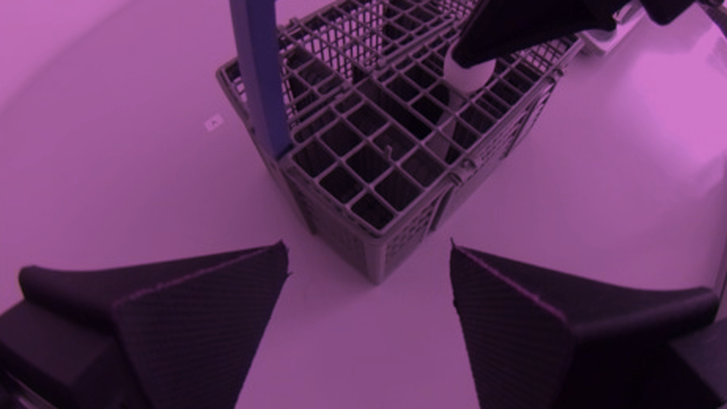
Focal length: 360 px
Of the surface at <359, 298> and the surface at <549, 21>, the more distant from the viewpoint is the surface at <359, 298>.
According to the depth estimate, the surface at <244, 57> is 0.119 m from the camera.
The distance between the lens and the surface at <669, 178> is 0.288 m.
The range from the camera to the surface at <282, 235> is 0.280 m.
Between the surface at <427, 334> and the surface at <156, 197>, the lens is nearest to the surface at <427, 334>.
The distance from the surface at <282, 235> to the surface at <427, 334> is 0.135 m.
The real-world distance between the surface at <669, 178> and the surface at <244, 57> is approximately 0.420 m.
